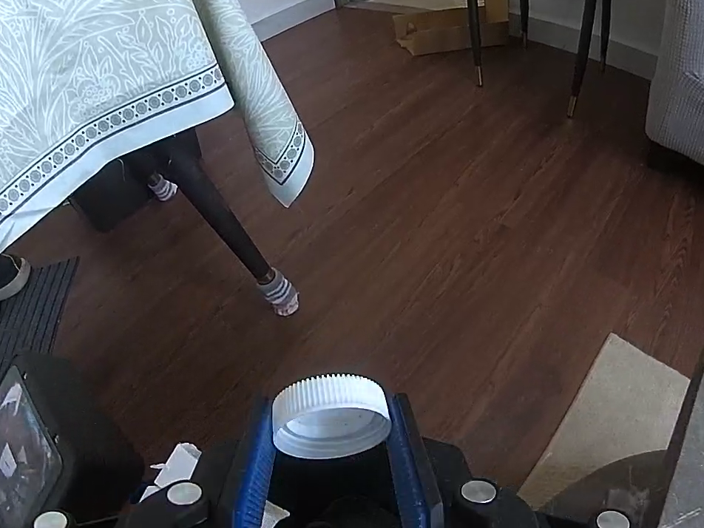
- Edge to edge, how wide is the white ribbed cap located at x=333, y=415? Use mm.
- ~29 millimetres
